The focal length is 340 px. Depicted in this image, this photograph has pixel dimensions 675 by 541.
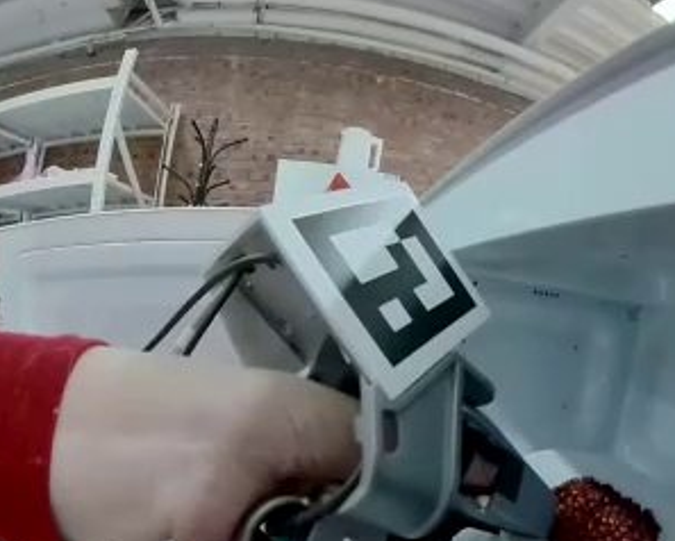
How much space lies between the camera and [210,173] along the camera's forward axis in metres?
2.242

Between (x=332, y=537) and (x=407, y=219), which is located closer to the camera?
(x=332, y=537)

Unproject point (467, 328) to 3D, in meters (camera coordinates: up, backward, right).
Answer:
(-0.020, -0.119, 0.046)

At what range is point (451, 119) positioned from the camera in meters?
2.192

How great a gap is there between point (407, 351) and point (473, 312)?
0.111 ft

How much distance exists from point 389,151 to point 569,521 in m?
2.266

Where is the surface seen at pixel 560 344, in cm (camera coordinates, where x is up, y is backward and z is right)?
(-5.9, -26.2, 19.6)

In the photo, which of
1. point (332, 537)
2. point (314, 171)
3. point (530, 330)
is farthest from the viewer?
point (314, 171)

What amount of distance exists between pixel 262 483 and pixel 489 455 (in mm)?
88

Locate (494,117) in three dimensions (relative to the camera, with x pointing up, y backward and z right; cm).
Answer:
(107.6, -217.8, 93.6)

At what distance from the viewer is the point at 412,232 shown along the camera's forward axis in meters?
0.136

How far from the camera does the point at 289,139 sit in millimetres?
2239

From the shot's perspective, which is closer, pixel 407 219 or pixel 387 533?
pixel 387 533

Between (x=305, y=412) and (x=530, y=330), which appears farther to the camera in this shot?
(x=530, y=330)

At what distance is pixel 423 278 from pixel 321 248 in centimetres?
3.7

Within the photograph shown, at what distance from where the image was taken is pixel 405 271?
0.126 metres

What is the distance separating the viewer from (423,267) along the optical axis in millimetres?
129

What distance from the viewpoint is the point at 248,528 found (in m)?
0.106

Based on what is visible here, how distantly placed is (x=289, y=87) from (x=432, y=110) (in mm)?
875

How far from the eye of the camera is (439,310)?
12.0 cm

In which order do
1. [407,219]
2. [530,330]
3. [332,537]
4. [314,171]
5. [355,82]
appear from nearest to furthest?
1. [332,537]
2. [407,219]
3. [530,330]
4. [314,171]
5. [355,82]

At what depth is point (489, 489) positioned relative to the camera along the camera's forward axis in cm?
11.1

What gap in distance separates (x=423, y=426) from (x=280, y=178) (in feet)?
5.284
